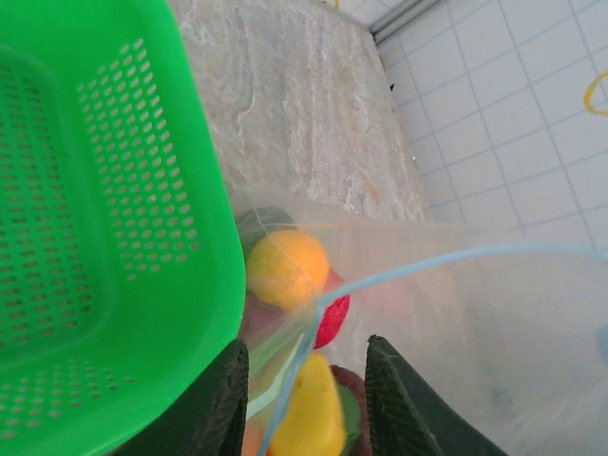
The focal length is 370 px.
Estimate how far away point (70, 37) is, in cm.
22.9
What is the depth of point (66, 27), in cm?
22.5
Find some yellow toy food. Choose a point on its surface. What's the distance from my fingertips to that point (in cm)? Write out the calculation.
Where the fingertips would meet: pixel (308, 357), depth ~ 9.6 cm
Yellow toy food: pixel (311, 431), depth ~ 20.2 cm
Forward = object depth - fingertip depth = 20.2 - 9.6 = 10.6 cm
Right of the fingertips ~ 0.3 cm
Down from the fingertips ~ 7.7 cm
Straight-line distance = sqrt(forward**2 + right**2 + down**2) = sqrt(10.6**2 + 0.3**2 + 7.7**2) = 13.1 cm
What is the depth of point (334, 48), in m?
0.567
